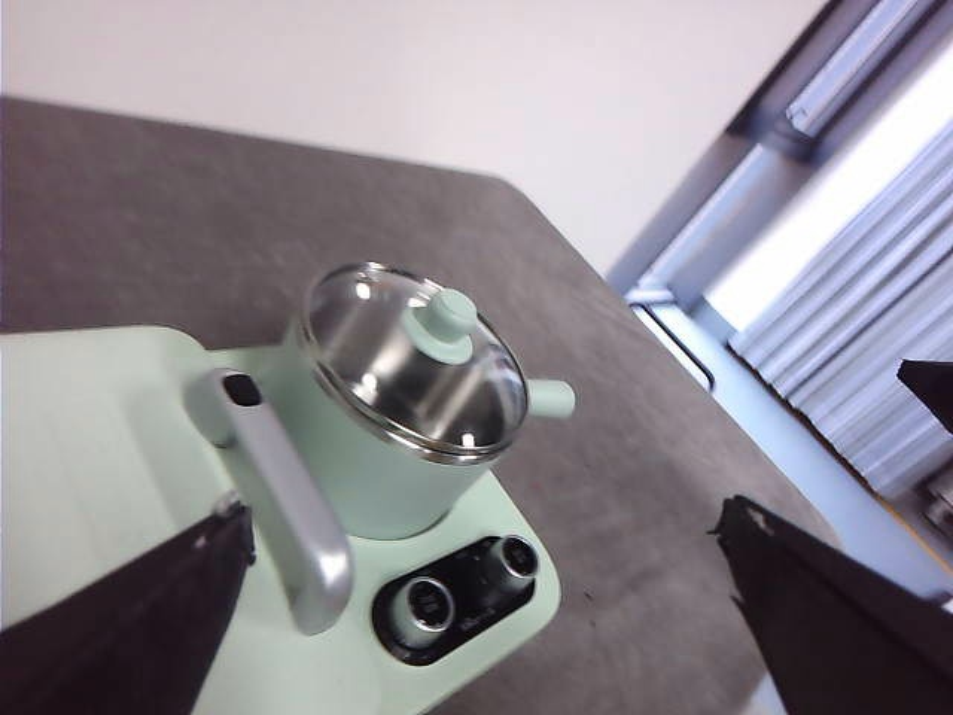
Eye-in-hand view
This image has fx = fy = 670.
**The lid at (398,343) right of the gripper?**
No.

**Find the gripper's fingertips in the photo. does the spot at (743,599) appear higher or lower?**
Lower.

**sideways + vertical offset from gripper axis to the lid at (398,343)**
2.1 inches left, 2.3 inches down.

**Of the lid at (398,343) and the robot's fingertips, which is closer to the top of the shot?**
The lid at (398,343).

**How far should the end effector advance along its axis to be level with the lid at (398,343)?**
10.6 inches.

